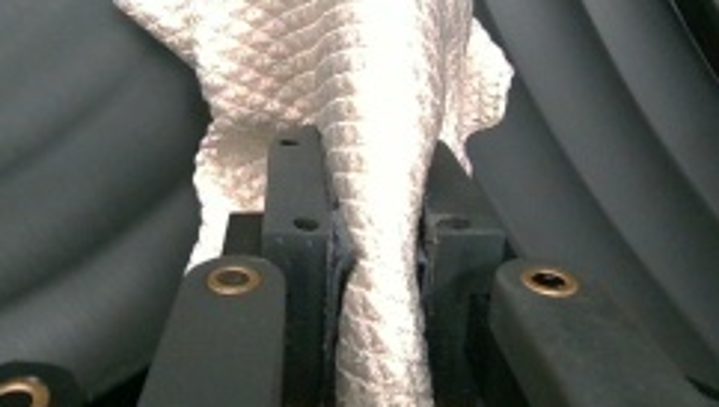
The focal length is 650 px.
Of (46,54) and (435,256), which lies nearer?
(435,256)

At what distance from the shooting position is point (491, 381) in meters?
0.083

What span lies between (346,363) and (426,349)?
0.011 metres

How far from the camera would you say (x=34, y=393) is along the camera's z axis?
5.9 centimetres

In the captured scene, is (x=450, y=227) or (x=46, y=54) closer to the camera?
(x=450, y=227)

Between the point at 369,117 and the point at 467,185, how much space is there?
0.017 m

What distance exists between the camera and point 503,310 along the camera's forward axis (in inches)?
2.92

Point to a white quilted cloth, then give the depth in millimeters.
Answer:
[337, 46], 94 millimeters

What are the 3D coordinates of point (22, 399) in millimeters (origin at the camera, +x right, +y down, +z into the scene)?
(-32, 19, 60)

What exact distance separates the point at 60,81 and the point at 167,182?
39 millimetres

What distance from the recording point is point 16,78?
0.158m

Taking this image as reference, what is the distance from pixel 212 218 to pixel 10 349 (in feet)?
0.249

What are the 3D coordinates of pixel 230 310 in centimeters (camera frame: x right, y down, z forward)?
(-1.4, 1.1, 6.8)

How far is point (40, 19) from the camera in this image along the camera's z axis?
0.159m

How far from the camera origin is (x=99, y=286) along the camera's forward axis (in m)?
0.167

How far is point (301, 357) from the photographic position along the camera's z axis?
0.084 metres

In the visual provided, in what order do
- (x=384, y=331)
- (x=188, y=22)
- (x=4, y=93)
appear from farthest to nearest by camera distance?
(x=4, y=93), (x=188, y=22), (x=384, y=331)

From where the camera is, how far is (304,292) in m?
0.081
